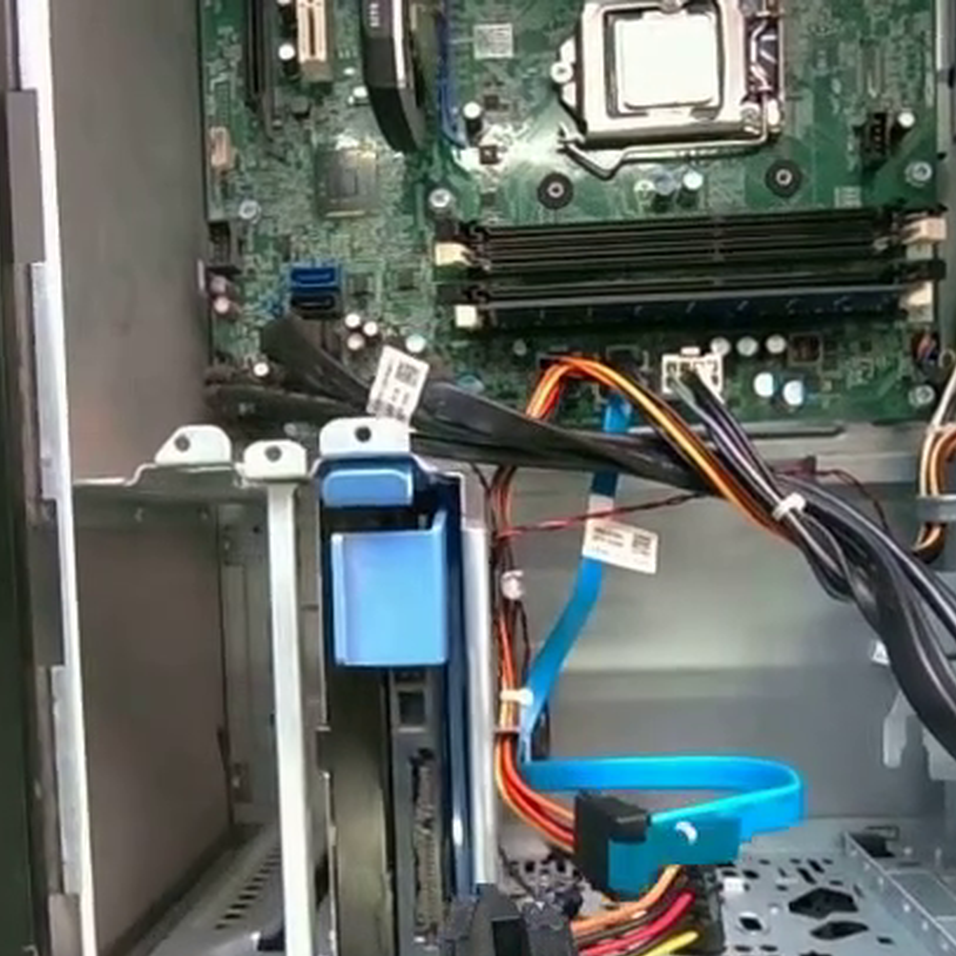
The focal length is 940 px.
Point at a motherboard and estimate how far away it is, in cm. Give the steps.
Location: (663, 189)
Endpoints: (207, 211), (938, 211)
Apparent size = 938 - 207 = 731 px
True size ≈ 24.1 cm
Distance = focal length · true size / apparent size = 940 · 24.1 / 731 = 31.0 cm
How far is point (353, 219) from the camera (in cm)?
31.7
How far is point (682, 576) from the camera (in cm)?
33.4
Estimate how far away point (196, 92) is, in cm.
32.5
